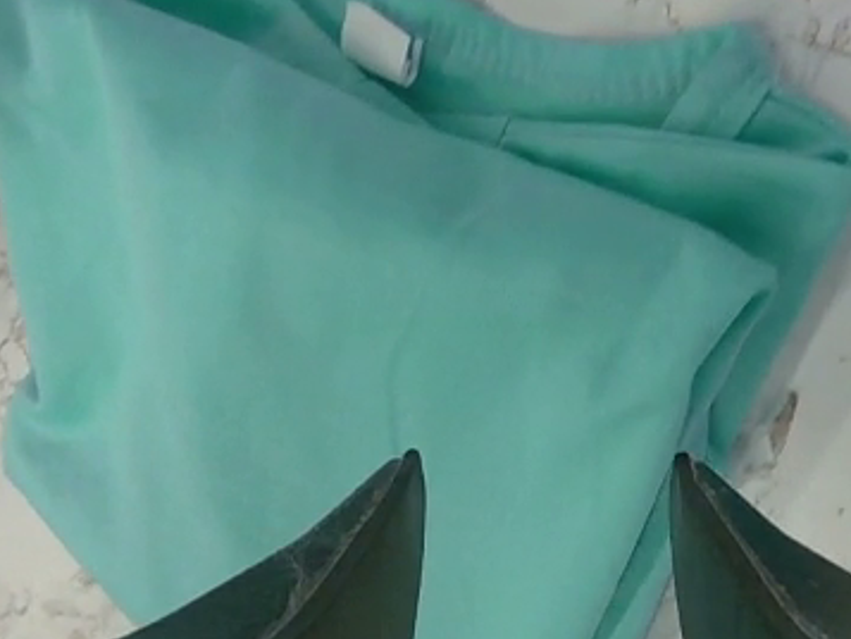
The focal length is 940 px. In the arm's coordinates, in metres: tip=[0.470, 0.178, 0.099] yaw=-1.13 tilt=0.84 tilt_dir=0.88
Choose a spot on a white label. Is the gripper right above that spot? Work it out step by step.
White label: at (377, 44)
Spot straight below the gripper: (650, 428)
Error right in the picture ≈ -0.077 m
Error up in the picture ≈ 0.087 m
Picture right, in the arm's axes = (cos(yaw), sin(yaw)) = (cos(-1.13), sin(-1.13)) = (0.427, -0.904)
Picture up, in the arm's axes = (-sin(yaw), cos(yaw)) = (0.904, 0.427)
Move = error right × picture right + error up × picture up = -0.077 × (0.427, -0.904) + 0.087 × (0.904, 0.427) = (0.046, 0.107) m
Target = tip + move = (0.470, 0.178) + (0.046, 0.107) = (0.516, 0.285) m
Distance to move = √(0.046² + 0.107²) = 0.116 m
Lined up (within 0.02 m)? 0.116 ≥ 0.02, so no
